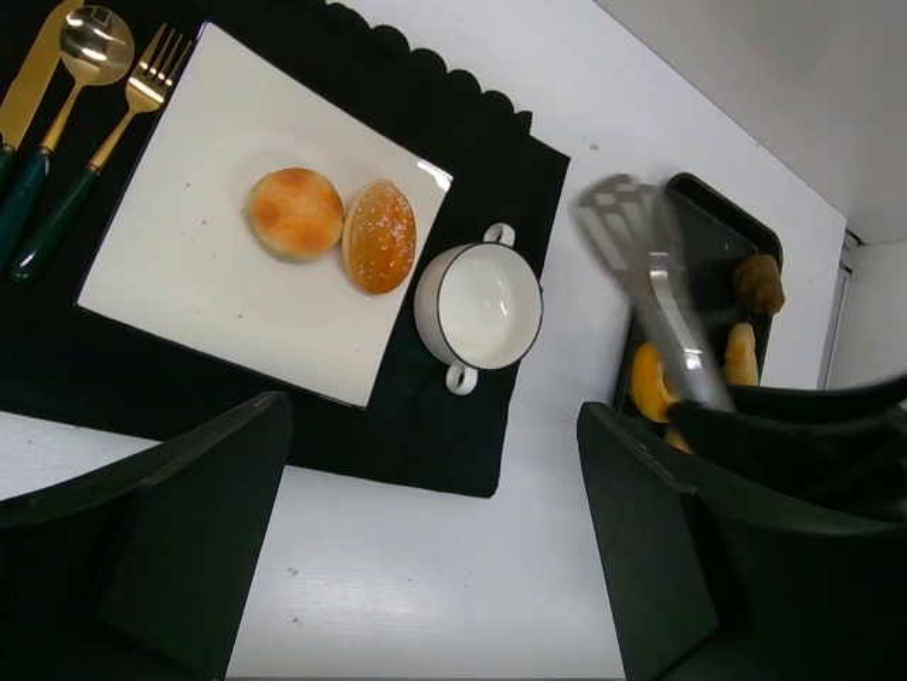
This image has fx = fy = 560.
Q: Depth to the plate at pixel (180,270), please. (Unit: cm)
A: 38.3 centimeters or so.
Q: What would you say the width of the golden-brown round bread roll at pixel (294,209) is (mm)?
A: I'd put it at 65 millimeters.
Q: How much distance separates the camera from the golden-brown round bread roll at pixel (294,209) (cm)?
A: The depth is 38.7 centimeters.
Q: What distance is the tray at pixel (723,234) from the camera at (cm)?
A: Roughly 70.2 centimeters.
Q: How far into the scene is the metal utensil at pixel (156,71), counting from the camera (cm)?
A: 37.3 centimeters, roughly.
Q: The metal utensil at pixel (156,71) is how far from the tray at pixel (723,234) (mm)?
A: Somewhere around 637 millimeters.
